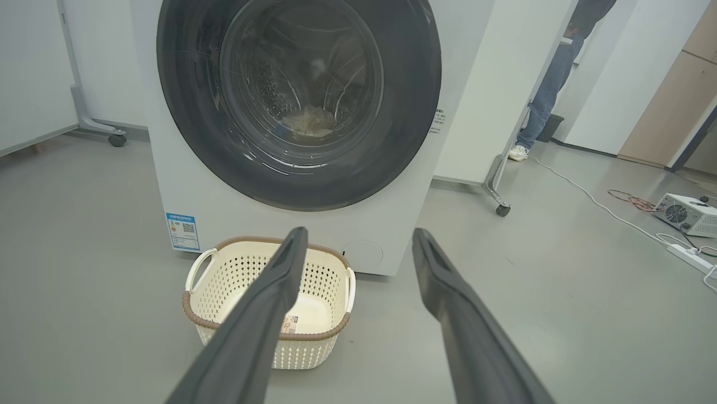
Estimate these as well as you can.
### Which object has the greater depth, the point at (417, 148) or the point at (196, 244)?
point at (196, 244)

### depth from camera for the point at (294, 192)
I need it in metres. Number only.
0.58

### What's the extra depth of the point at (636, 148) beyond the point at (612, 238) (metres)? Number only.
2.13

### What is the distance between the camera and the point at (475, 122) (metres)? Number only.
1.24

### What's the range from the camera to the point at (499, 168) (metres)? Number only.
1.37

